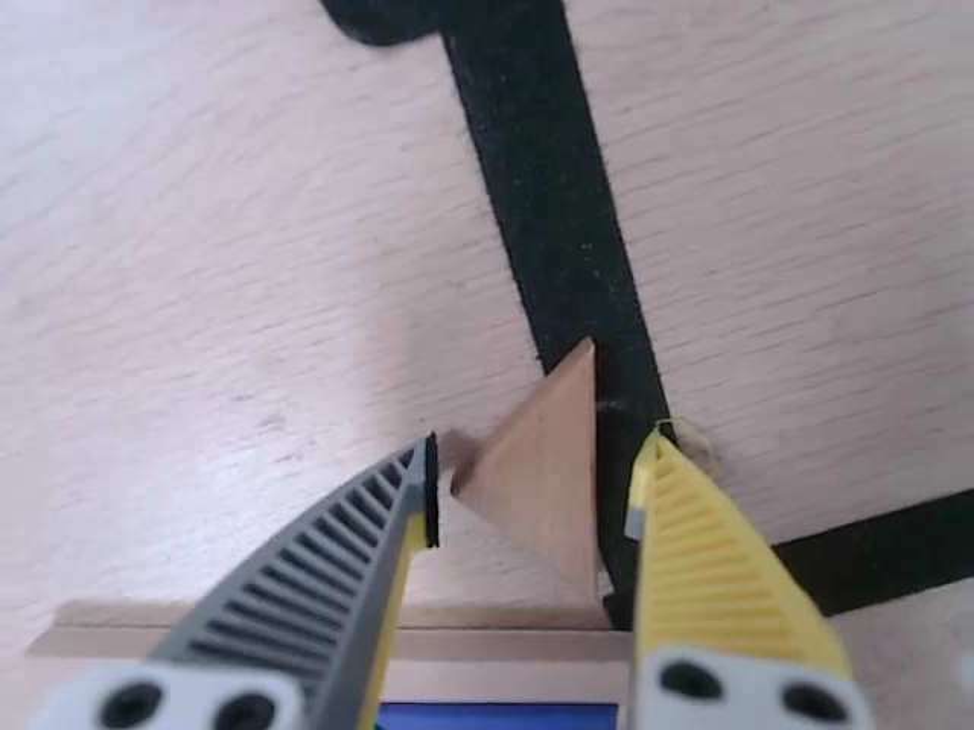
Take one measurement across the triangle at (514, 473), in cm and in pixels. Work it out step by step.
Real span ≈ 2.5 cm
Endpoints: (452, 475), (595, 471)
Span in pixels = √((595 − 452)² + (475 − 471)²) = 143 px
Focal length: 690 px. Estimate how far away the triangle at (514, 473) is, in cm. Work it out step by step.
Distance from the camera = focal length × real span ÷ span in pixels = 690 × 2.5 ÷ 143 = 12.1 cm
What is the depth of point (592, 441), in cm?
11.2
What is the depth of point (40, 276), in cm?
11.3
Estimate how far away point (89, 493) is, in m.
0.12
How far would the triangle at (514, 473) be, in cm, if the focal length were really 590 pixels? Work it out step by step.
Distance from the camera = focal length × real span ÷ span in pixels = 590 × 2.5 ÷ 143 = 10.3 cm
